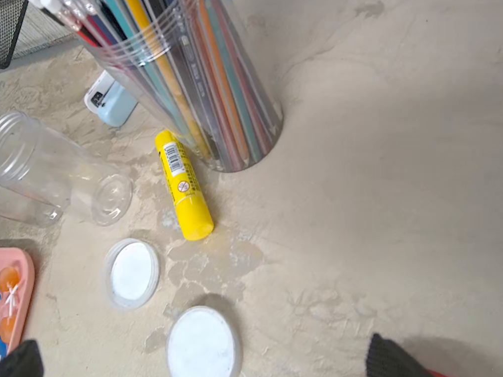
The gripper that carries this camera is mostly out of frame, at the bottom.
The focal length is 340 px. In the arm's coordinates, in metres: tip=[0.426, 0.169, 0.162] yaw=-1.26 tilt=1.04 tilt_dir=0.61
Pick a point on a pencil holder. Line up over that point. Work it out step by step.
Pencil holder: at (181, 65)
Where the gripper would land: (314, 368)
Gap right in the image ≈ -0.028 m
Gap up in the image ≈ 0.139 m
Image right, in the arm's axes = (cos(yaw), sin(yaw)) = (cos(-1.26), sin(-1.26)) = (0.306, -0.952)
Image up, in the arm's axes = (-sin(yaw), cos(yaw)) = (0.952, 0.306)
Move = gap right · image right + gap up · image up = -0.028 · (0.306, -0.952) + 0.139 · (0.952, 0.306) = (0.124, 0.069) m
Goal = tip + move = (0.426, 0.169) + (0.124, 0.069) = (0.550, 0.238) m
Length of the move = √(0.124² + 0.069²) = 0.142 m
Lined up to begin with (within 0.02 m)? 0.142 ≥ 0.02, so no
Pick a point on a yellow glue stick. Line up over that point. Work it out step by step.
Yellow glue stick: at (191, 208)
Where the gripper would land: (314, 368)
Gap right in the image ≈ -0.075 m
Gap up in the image ≈ 0.104 m
Image right, in the arm's axes = (cos(yaw), sin(yaw)) = (cos(-1.26), sin(-1.26)) = (0.306, -0.952)
Image up, in the arm's axes = (-sin(yaw), cos(yaw)) = (0.952, 0.306)
Move = gap right · image right + gap up · image up = -0.075 · (0.306, -0.952) + 0.104 · (0.952, 0.306) = (0.076, 0.103) m
Goal = tip + move = (0.426, 0.169) + (0.076, 0.103) = (0.502, 0.272) m
Length of the move = √(0.076² + 0.103²) = 0.128 m
Lined up to begin with (within 0.02 m)? 0.128 ≥ 0.02, so no
